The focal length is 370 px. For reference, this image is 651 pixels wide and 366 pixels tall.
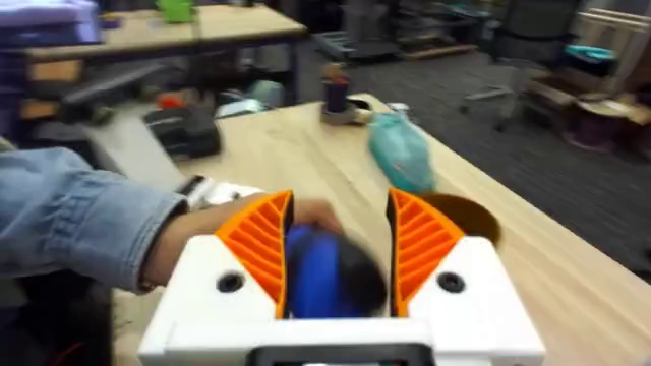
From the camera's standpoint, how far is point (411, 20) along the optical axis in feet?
12.990

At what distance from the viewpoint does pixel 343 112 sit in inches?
37.28
